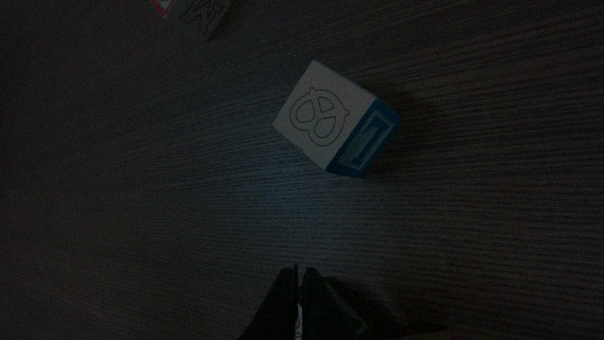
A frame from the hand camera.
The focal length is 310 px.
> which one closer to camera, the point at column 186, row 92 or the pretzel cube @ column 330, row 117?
pretzel cube @ column 330, row 117
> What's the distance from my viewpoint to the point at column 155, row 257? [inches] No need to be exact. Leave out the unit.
8
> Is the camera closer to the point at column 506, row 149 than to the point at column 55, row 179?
yes
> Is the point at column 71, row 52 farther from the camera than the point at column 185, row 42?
yes
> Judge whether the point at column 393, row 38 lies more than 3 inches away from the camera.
yes
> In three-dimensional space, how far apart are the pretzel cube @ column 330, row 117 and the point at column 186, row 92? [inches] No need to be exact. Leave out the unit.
5
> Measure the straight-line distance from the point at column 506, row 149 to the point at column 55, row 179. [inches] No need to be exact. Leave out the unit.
14
